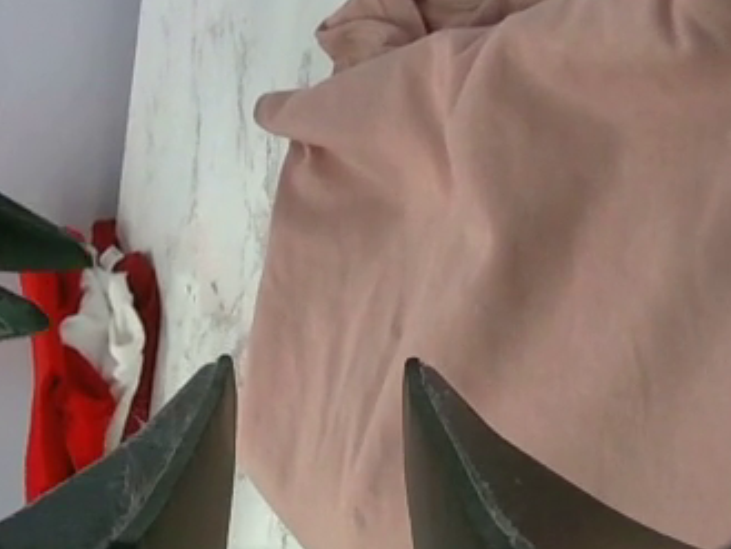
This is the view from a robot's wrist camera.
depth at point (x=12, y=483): 41 in
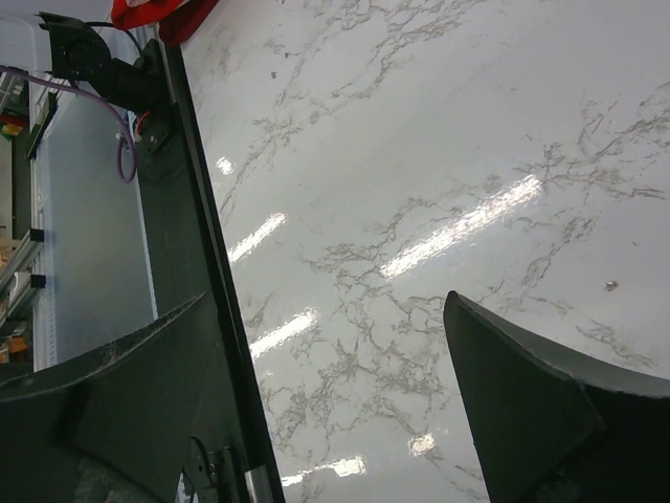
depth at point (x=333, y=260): 14 in
